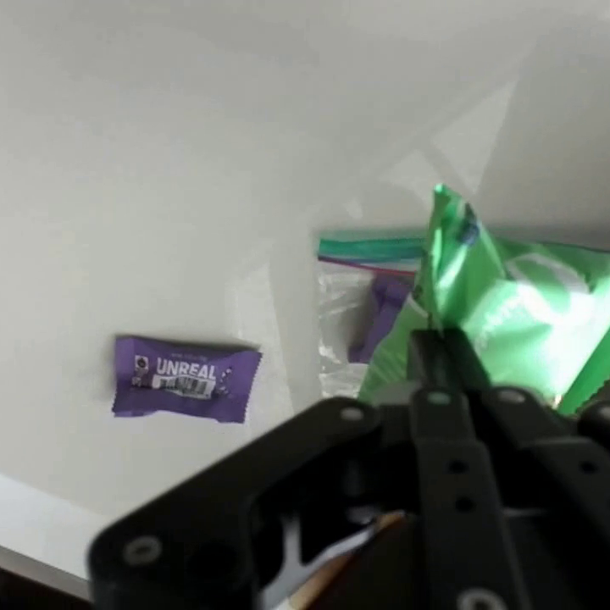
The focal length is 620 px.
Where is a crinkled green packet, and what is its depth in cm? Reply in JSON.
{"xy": [540, 313], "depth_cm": 16.2}
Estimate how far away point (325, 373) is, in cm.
35.1
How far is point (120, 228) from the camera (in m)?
0.28
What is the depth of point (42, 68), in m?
0.23
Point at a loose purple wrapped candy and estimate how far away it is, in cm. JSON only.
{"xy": [185, 379], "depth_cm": 32.1}
